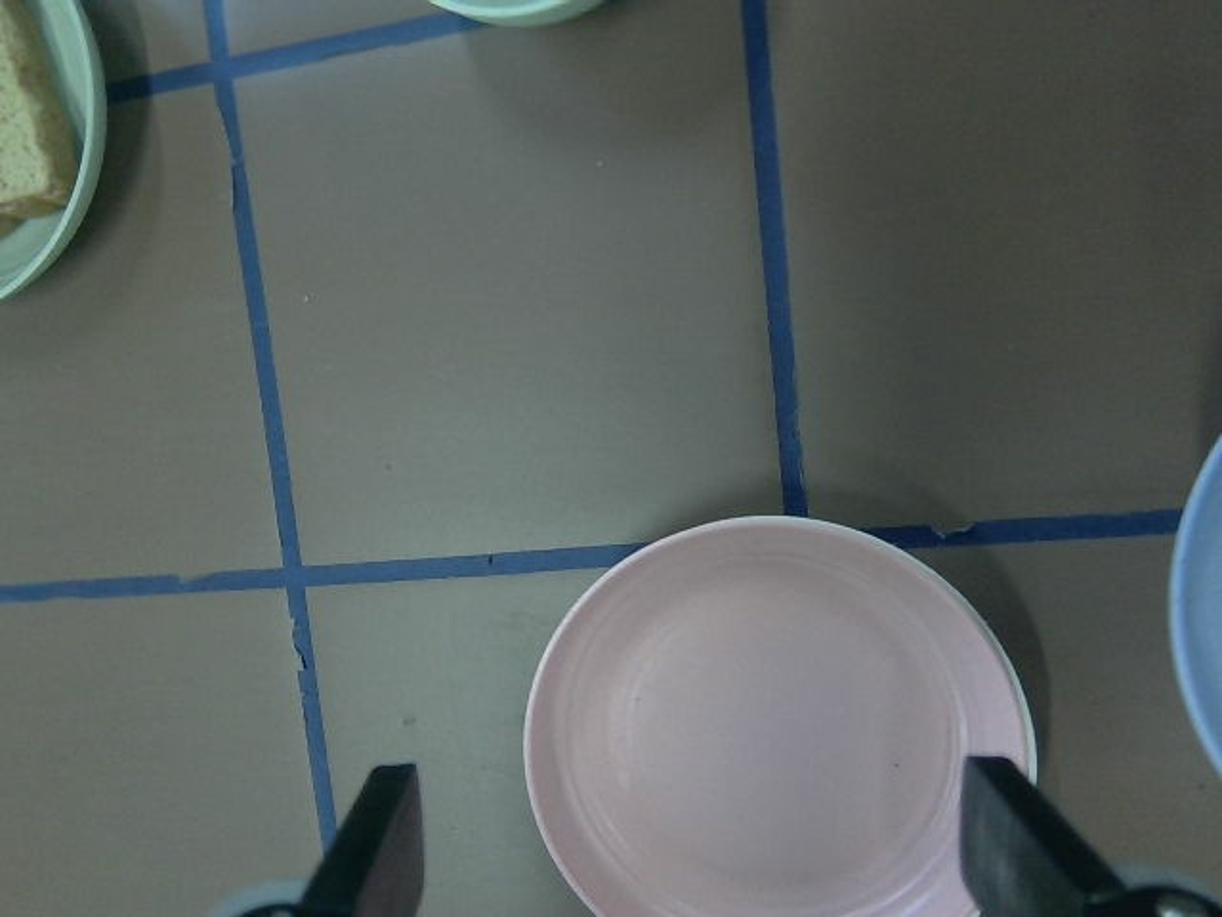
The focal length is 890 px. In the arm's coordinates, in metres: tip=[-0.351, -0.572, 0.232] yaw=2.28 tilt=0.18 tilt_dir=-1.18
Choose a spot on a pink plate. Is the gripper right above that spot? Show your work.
Pink plate: pixel (760, 702)
Where the gripper would land: (739, 566)
Offset right in the picture ≈ 0.008 m
Offset up in the picture ≈ -0.062 m
Picture right, in the arm's axes = (cos(yaw), sin(yaw)) = (cos(2.28), sin(2.28)) = (-0.651, 0.759)
Picture up, in the arm's axes = (-sin(yaw), cos(yaw)) = (-0.759, -0.651)
Move = offset right × picture right + offset up × picture up = 0.008 × (-0.651, 0.759) + (-0.062) × (-0.759, -0.651) = (0.042, 0.046) m
New position = tip + move = (-0.351, -0.572) + (0.042, 0.046) = (-0.309, -0.526) m
Length of the move = √(0.042² + 0.046²) = 0.062 m
Lined up (within 0.02 m)? 0.062 ≥ 0.02, so no
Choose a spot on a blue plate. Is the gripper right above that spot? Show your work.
Blue plate: pixel (1186, 640)
Where the gripper would land: (739, 566)
Offset right in the picture ≈ 0.165 m
Offset up in the picture ≈ -0.023 m
Picture right, in the arm's axes = (cos(yaw), sin(yaw)) = (cos(2.28), sin(2.28)) = (-0.651, 0.759)
Picture up, in the arm's axes = (-sin(yaw), cos(yaw)) = (-0.759, -0.651)
Move = offset right × picture right + offset up × picture up = 0.165 × (-0.651, 0.759) + (-0.023) × (-0.759, -0.651) = (-0.090, 0.140) m
New position = tip + move = (-0.351, -0.572) + (-0.090, 0.140) = (-0.441, -0.432) m
Length of the move = √((-0.090)² + 0.140²) = 0.166 m
Lined up (within 0.02 m)? 0.166 ≥ 0.02, so no
